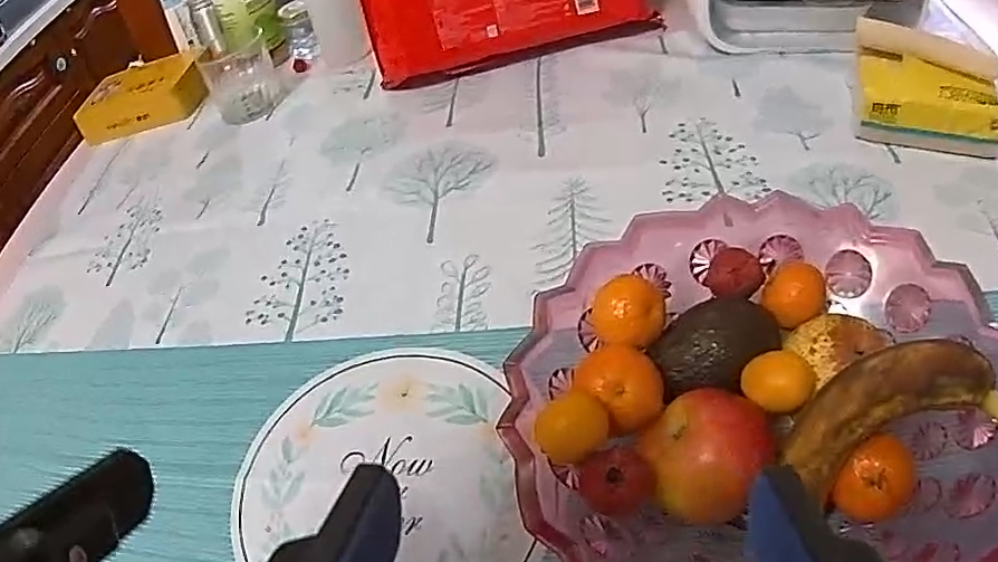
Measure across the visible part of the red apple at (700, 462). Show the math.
Actual size ~ 6.5 cm
Endpoints: (662, 505), (754, 405)
Apparent size = sqrt((754 - 662)**2 + (505 - 405)**2) = 136 px
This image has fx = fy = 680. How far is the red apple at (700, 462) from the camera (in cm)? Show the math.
Distance = focal length * actual size / apparent size = 680 * 6.5 / 136 = 32.5 cm
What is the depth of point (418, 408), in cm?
41.2
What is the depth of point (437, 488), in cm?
37.5
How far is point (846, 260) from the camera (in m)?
0.39
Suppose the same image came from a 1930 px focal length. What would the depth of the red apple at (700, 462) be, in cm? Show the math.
Distance = focal length * actual size / apparent size = 1930 * 6.5 / 136 = 92.2 cm
